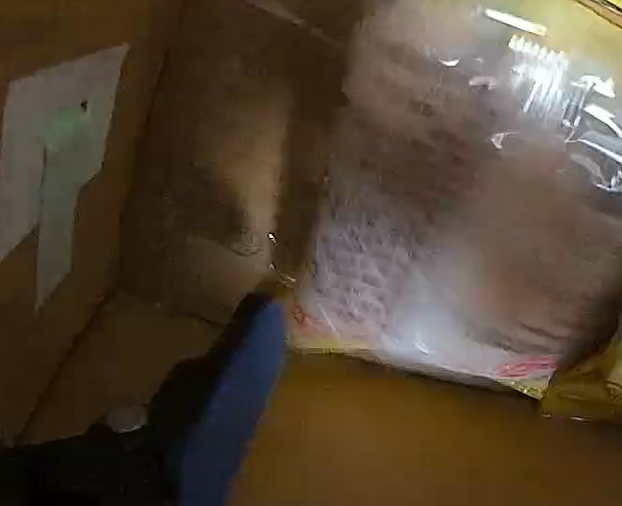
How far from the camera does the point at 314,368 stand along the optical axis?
6.89 inches

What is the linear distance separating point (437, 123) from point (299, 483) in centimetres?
9.6

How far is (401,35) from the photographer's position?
0.111 meters

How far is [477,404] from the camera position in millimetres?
177

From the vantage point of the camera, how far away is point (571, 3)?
3.78 inches

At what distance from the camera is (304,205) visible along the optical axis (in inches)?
6.40

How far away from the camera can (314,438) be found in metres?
0.156

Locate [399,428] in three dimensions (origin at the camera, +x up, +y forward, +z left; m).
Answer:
(-0.052, 0.165, -0.024)

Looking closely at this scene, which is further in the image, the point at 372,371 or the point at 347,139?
the point at 372,371

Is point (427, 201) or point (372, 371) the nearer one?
point (427, 201)

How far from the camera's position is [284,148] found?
15.9cm

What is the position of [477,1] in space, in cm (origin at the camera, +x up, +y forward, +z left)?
(4.8, 10.0, -3.1)

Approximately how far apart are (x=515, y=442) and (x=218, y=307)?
10.1 centimetres

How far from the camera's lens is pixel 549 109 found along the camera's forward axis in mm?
109

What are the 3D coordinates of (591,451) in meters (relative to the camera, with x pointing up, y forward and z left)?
(-0.069, 0.168, -0.087)

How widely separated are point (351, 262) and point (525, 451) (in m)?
0.083

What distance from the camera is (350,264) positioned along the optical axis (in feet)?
0.487

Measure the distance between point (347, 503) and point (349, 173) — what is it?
0.084 metres

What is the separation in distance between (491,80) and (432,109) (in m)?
0.014
